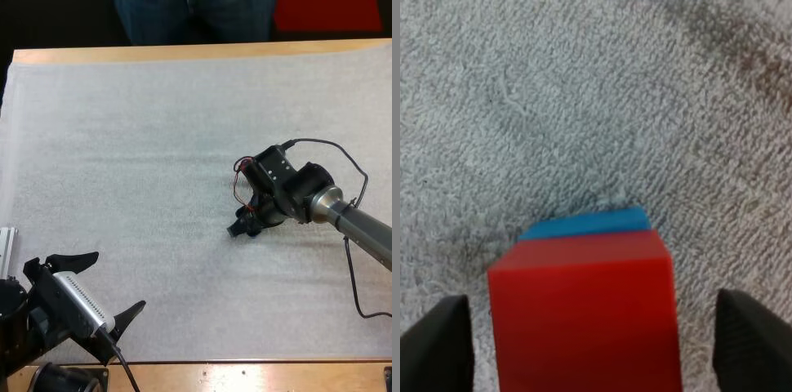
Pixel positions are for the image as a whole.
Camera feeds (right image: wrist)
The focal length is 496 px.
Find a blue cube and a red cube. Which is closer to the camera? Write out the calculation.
Blue cube: at (584, 223), depth ≈ 15.3 cm
Red cube: at (584, 319), depth ≈ 10.3 cm
Depths: 10.3 < 15.3
Answer: red cube
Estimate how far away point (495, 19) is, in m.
0.17
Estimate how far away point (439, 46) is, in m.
0.17
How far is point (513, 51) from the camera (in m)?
0.17
